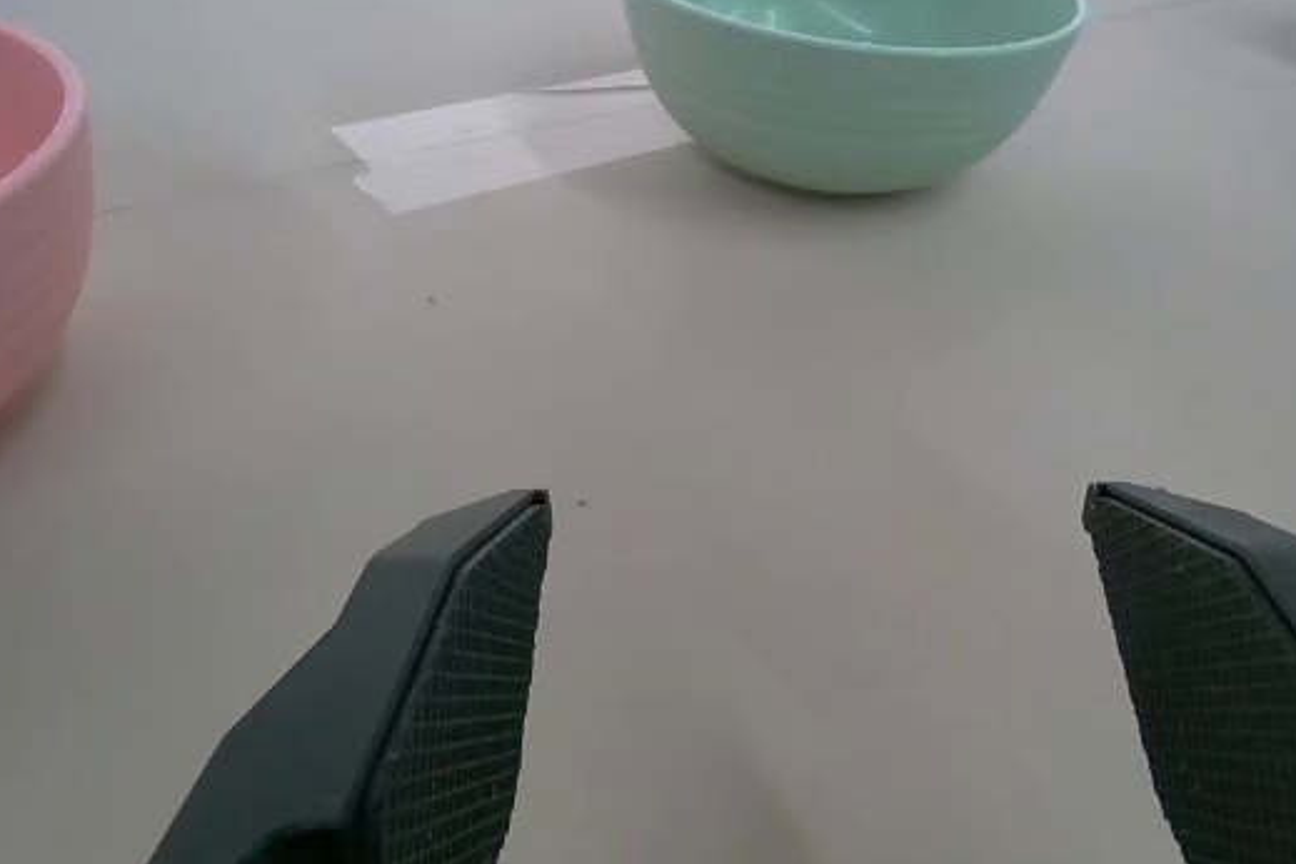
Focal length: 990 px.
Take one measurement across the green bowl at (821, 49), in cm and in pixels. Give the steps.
True size: about 11.9 cm
Endpoints: (638, 49), (1067, 49)
Size in the image = 1067 - 638 = 429 px
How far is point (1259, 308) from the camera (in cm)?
26.9
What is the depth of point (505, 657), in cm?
8.6
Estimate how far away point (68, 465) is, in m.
0.192
